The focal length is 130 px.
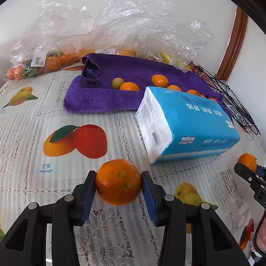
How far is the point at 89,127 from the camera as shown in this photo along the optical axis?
162 mm

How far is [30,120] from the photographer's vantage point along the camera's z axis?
0.473 feet

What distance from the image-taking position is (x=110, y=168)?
96mm

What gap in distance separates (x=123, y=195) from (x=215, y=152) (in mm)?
165

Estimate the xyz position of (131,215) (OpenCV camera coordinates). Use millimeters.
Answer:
(0, 80, 103)

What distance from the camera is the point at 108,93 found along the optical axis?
161 millimetres

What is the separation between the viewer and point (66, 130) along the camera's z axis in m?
0.149

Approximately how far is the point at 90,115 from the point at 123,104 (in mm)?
50

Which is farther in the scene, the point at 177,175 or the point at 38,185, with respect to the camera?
the point at 177,175

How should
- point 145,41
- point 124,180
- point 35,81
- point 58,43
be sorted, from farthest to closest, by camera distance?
point 145,41, point 35,81, point 58,43, point 124,180

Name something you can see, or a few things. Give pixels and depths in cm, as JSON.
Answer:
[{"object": "worktop", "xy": [19, 143], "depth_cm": 11.6}, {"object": "mandarin", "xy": [118, 181], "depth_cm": 9.0}]

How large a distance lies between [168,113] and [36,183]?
0.157 m

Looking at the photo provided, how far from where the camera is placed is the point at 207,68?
21.37 inches

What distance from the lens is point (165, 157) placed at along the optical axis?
0.138 m

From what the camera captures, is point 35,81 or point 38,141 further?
point 35,81

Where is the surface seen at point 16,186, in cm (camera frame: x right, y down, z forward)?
(-12.6, 5.7, 8.3)

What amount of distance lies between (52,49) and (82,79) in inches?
6.31

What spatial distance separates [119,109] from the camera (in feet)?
0.601
